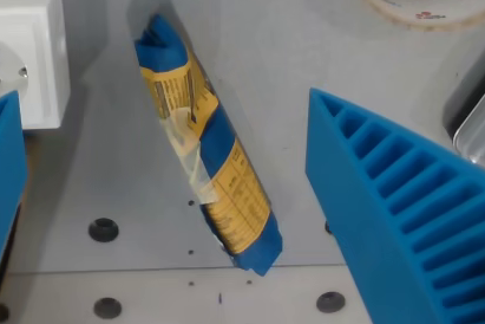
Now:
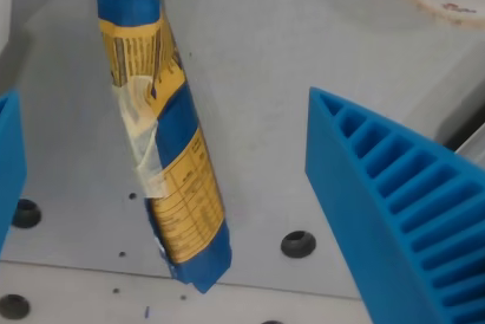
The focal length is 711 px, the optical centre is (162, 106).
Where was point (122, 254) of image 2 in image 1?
[190, 252]
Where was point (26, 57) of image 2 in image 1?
[87, 103]
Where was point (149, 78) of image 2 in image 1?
[187, 109]
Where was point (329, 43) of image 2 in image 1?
[335, 53]
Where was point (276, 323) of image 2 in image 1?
[334, 294]
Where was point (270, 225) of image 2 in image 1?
[312, 211]
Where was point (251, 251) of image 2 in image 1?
[300, 235]
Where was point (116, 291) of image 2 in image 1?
[191, 284]
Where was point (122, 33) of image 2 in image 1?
[160, 77]
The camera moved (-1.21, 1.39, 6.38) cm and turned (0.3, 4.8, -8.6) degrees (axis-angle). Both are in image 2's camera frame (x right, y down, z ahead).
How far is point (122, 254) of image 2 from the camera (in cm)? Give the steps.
Same point in image 1: (190, 252)
Lens distortion: small
With the camera's turn undone = (190, 252) rotated by (-0.3, -4.8, 8.6) degrees = (108, 254)
Parallax in x = 108 - 122 = -14 px
Pixels from centre = 108 - 162 = -54 px
Depth = (focal length * move right - pixels from centre * move ahead) / parallax = (711 * (-1.21) - (-54) * 6.38) / (-14) = (-860.31 - (-344.52)) / (-14) = -515.79 / (-14) = 36.8 cm
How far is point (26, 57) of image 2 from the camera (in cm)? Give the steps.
Same point in image 1: (87, 103)
Lens distortion: small
With the camera's turn undone = (87, 103) rotated by (-0.3, -4.8, 8.6) degrees = (27, 91)
Parallax in y = 91 - 57 = 34 px
Pixels from centre = 91 - 106 = -15 px
Depth = (focal length * move down - pixels from centre * move ahead) / parallax = (711 * 1.39 - (-15) * 6.38) / 34 = (988.29 - (-95.7)) / 34 = 1083.99 / 34 = 31.9 cm
